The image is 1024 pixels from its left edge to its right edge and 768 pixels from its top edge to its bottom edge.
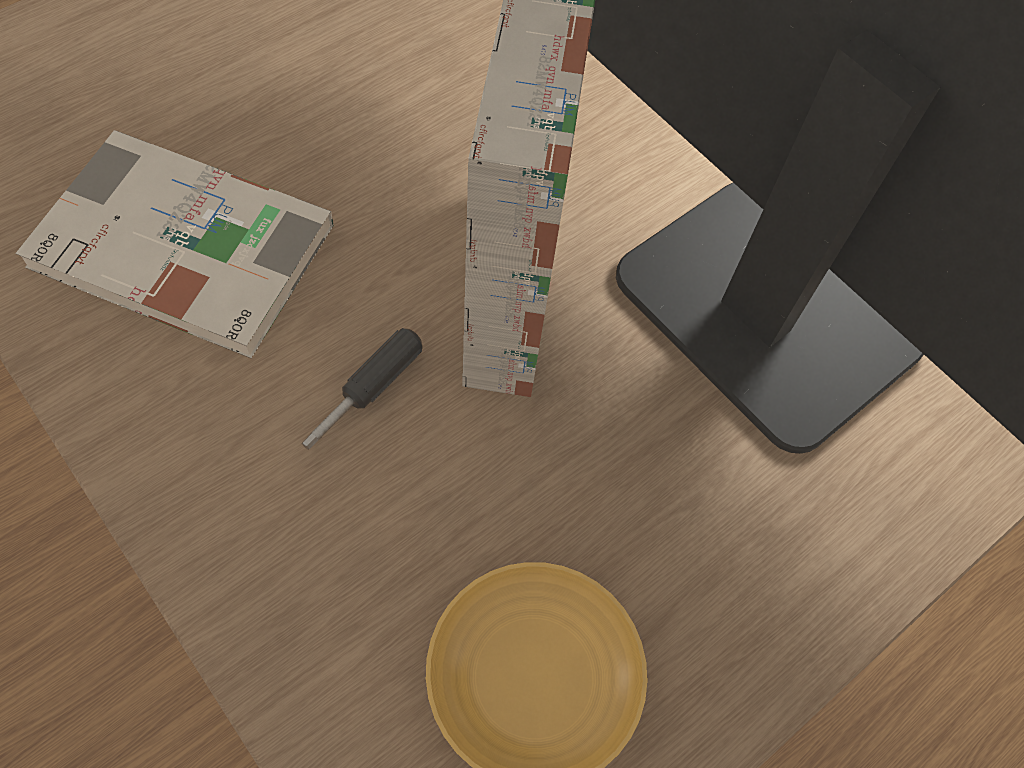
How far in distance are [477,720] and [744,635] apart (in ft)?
0.639

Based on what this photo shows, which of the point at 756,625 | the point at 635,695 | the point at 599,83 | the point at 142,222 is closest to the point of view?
the point at 635,695

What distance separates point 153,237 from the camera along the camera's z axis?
0.779 m

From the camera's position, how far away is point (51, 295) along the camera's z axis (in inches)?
30.41

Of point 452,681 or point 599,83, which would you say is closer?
point 452,681

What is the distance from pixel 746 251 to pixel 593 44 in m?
0.212

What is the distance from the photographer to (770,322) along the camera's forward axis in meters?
0.756

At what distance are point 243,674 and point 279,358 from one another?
0.240 metres

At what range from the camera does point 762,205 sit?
28.64 inches

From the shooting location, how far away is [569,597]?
0.671 metres

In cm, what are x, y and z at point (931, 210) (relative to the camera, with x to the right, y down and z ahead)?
(25.9, -10.7, 60.2)

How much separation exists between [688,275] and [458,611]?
0.338 m

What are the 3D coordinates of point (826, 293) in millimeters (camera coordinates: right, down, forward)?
(259, -75, 804)

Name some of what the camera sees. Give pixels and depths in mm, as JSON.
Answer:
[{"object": "book", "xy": [179, 242], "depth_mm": 778}, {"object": "box", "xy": [520, 186], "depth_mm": 533}]

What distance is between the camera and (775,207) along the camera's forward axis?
2.216ft

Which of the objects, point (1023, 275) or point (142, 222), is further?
point (142, 222)

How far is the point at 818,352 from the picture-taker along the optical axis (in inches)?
30.59

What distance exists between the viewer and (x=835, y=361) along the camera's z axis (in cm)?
77.4
